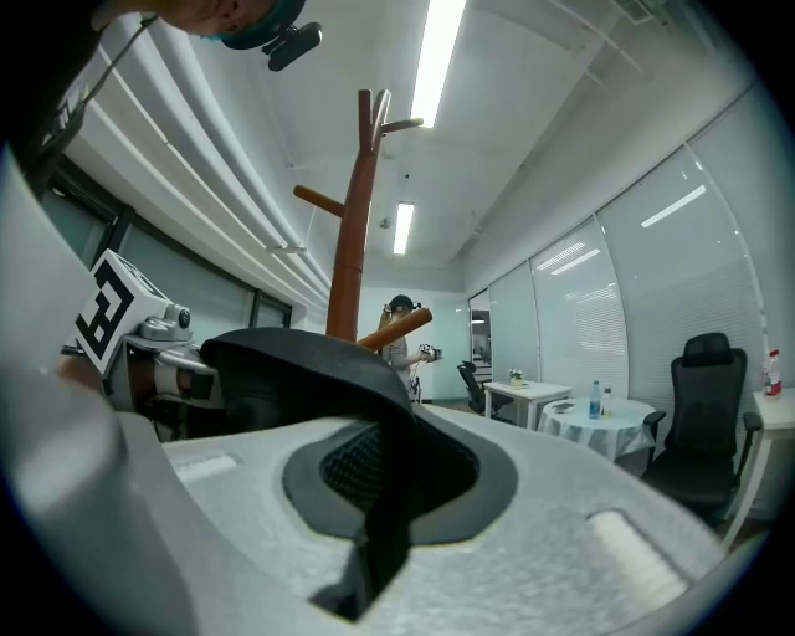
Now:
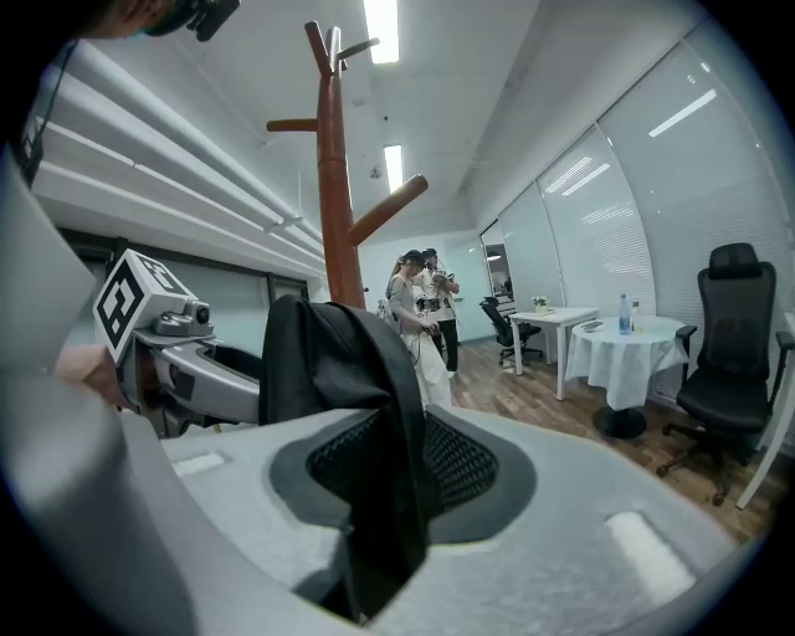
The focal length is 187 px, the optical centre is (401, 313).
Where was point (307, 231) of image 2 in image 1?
[307, 261]
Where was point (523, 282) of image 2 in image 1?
[502, 352]
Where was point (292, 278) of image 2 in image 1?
[279, 301]
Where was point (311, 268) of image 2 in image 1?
[300, 296]
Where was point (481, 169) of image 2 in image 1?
[480, 239]
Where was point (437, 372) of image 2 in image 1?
hidden
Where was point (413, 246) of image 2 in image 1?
[403, 292]
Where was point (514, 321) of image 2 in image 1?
[488, 389]
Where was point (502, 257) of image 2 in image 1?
[486, 323]
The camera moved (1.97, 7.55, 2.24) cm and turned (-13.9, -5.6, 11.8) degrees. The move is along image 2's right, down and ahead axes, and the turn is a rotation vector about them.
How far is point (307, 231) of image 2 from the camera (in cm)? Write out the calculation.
In image 1: (307, 261)
Lens distortion: too large to triangulate
Estimated depth ≈ 183.5 cm
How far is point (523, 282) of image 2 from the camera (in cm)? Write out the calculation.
In image 1: (502, 352)
Lens distortion: too large to triangulate
Estimated depth ≈ 268.1 cm
